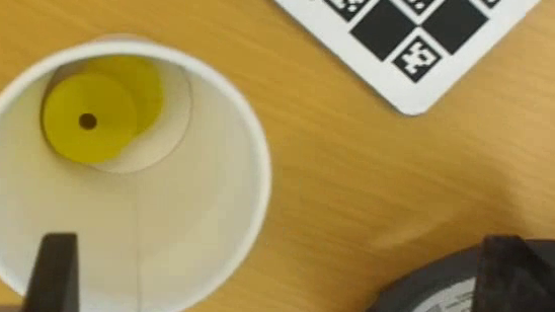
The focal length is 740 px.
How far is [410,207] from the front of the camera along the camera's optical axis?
0.35m

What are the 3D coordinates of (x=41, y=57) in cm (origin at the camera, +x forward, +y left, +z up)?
(29.7, 9.8, 4.1)

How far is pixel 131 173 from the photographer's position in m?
0.32

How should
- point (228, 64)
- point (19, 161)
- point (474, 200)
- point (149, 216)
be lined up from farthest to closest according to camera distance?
point (474, 200) > point (228, 64) > point (149, 216) > point (19, 161)

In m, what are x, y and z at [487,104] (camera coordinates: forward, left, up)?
(0.345, -0.089, 0.022)

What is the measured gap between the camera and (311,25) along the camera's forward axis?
31.3 cm

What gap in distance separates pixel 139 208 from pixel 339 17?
0.371 feet

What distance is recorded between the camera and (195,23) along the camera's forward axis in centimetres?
30.8

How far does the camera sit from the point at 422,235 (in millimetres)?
362

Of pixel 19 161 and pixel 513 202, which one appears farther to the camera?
pixel 513 202

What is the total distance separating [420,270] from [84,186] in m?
0.16

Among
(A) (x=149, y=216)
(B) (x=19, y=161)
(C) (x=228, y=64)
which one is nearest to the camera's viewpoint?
(B) (x=19, y=161)

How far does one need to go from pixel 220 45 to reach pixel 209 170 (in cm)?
6.3

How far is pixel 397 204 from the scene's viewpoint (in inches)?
13.93

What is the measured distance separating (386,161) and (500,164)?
0.05 meters

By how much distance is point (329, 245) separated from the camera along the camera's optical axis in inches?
13.99

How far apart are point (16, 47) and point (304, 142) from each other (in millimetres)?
131

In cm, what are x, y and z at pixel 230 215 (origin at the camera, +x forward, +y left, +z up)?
(24.5, 1.6, -1.9)

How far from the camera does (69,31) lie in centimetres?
29.6

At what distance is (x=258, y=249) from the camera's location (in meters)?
0.35

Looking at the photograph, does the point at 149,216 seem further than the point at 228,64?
No
